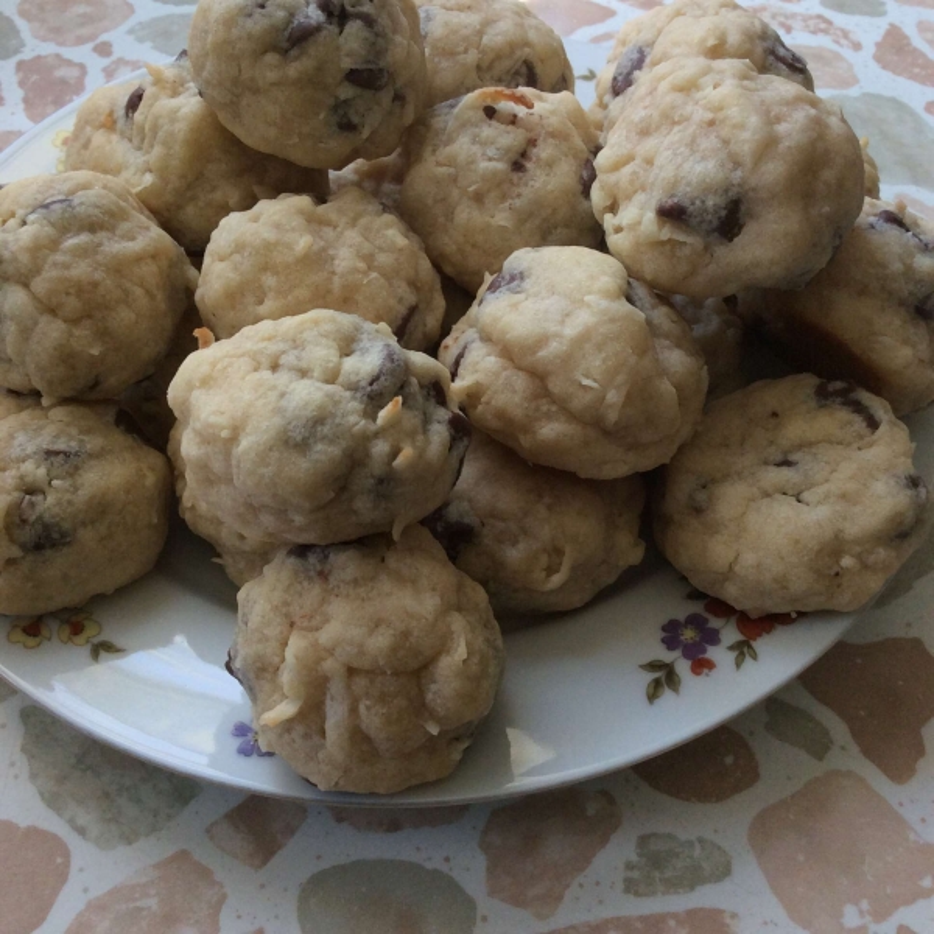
Determine whether the cookie at column 315, row 431 is narrower than 80 mm. (yes/no) yes
How far off is the chocolate chip at column 705, row 215 from the cookie at column 315, row 431? Answer in millimeters. Number only. 77
The length of the chocolate chip at column 705, row 215 is what? Answer in millimeters. Number only. 15
